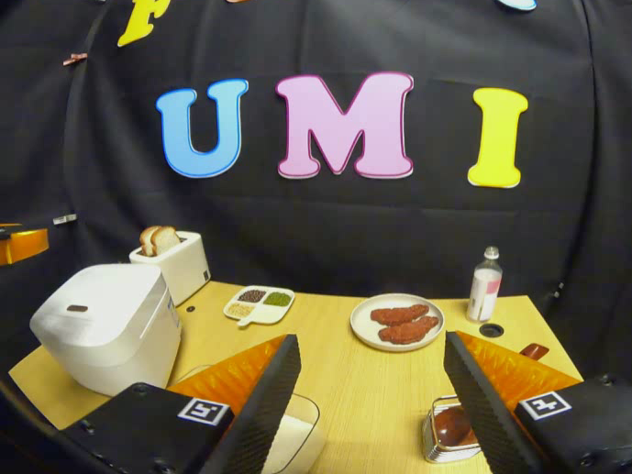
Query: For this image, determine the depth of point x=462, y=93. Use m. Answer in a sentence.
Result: In this image, the depth of point x=462, y=93 is roughly 0.622 m.
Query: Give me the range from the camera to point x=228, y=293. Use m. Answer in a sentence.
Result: In this image, the depth of point x=228, y=293 is roughly 0.797 m.
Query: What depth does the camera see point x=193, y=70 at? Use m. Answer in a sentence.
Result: Seen from the camera, point x=193, y=70 lies at a depth of 0.661 m.
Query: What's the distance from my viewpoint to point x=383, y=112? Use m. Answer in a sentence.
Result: From the viewpoint of this photo, point x=383, y=112 is 0.677 m away.
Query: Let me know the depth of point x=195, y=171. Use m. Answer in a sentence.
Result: Point x=195, y=171 has a depth from the camera of 0.795 m.
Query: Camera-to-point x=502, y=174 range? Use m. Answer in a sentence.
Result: The estimated depth of point x=502, y=174 from the camera is 0.679 m.
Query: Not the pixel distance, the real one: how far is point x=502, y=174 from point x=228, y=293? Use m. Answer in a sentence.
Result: Measured in 3D, the distance from point x=502, y=174 to point x=228, y=293 is 0.853 m.
